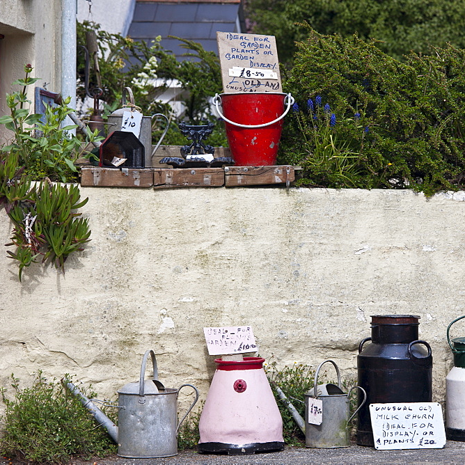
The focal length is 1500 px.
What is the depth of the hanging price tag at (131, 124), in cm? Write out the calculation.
Opposite edges: (138, 111), (135, 135)
True size ≈ 17.5 cm
Size in pixels = √((138 - 135)² + (135 - 111)²) = 24 px
Distance = focal length · true size / size in pixels = 1500 · 17.5 / 24 = 1093.8 cm
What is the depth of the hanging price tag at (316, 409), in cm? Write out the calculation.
Opposite edges: (315, 398), (315, 424)
True size ≈ 15.9 cm
Size in pixels = 424 - 398 = 26 px
Distance = focal length · true size / size in pixels = 1500 · 15.9 / 26 = 917.3 cm
